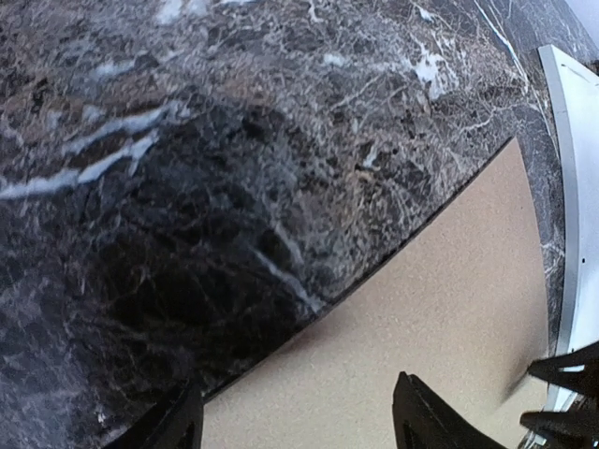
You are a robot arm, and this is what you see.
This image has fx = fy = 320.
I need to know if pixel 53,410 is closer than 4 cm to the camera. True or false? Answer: False
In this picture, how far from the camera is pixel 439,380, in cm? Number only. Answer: 14.5
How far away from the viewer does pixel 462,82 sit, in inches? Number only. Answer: 5.7
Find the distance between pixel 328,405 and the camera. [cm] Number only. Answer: 11.6
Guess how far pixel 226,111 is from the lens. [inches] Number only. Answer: 3.8
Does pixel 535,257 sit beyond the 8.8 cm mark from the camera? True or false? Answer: True
